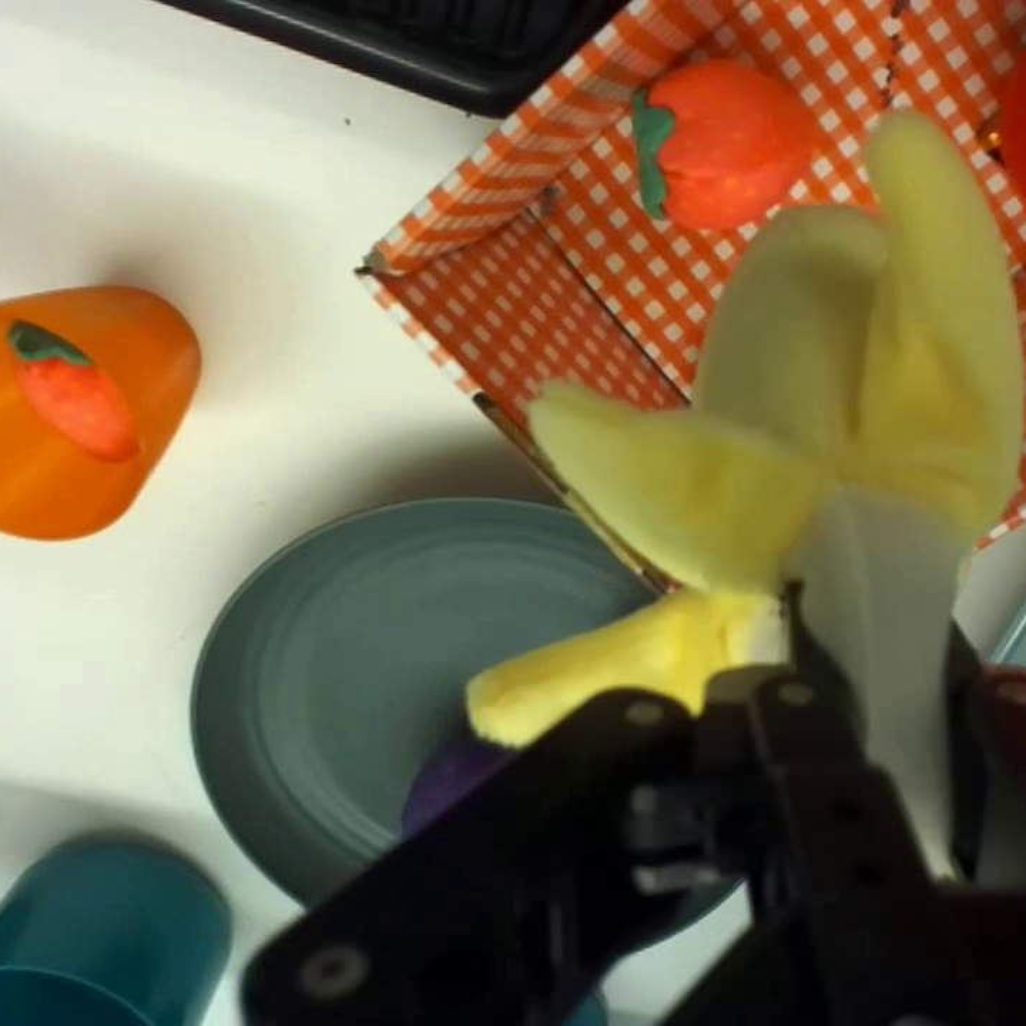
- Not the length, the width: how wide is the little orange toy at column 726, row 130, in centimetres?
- 5.3 cm
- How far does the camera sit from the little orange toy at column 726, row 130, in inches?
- 11.9 in from the camera.
